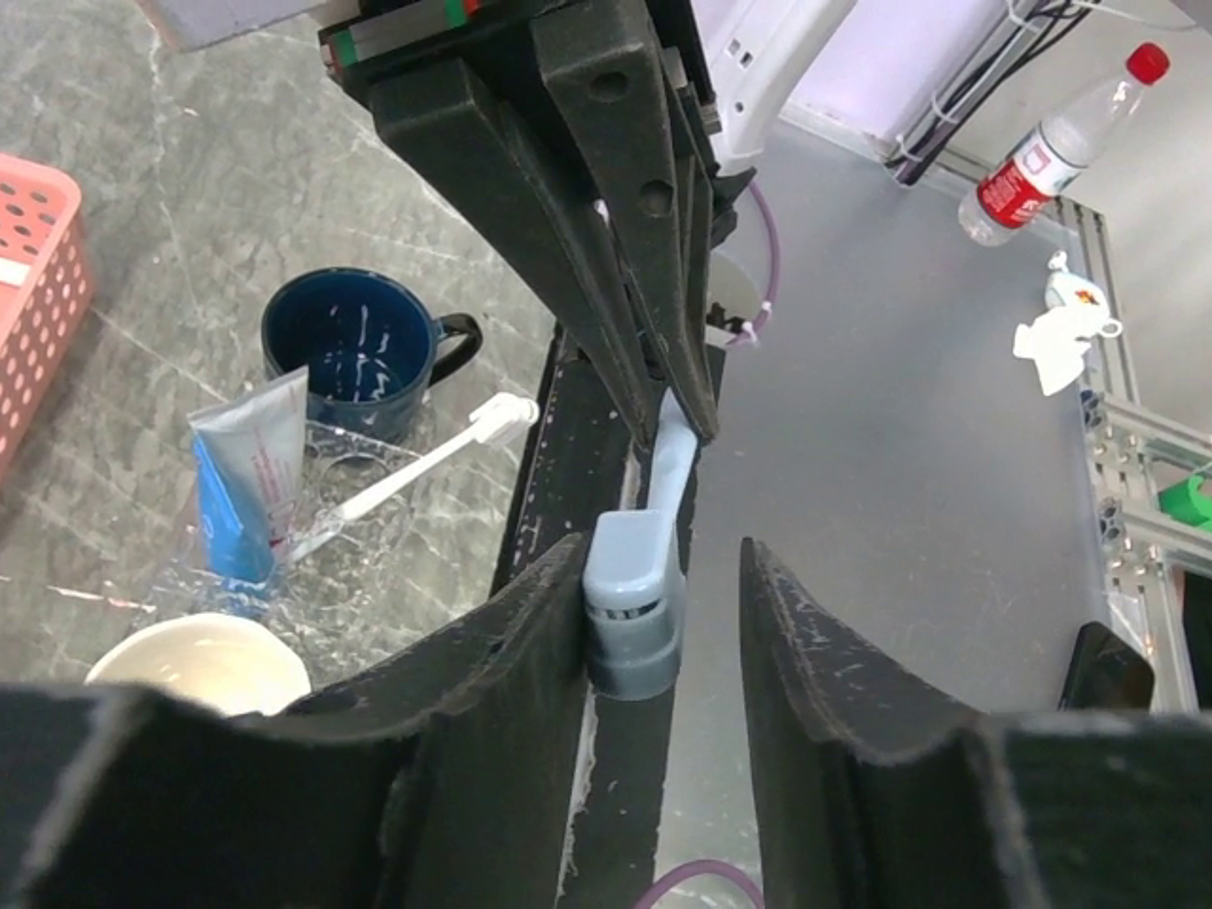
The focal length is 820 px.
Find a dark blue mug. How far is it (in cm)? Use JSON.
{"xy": [351, 339], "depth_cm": 50.1}
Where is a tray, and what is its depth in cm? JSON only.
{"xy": [383, 570], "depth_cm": 48.3}
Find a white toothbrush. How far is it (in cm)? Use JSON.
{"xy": [396, 480], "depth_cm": 41.7}
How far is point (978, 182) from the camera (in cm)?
88.0
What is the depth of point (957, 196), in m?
0.874
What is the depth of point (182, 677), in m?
0.358
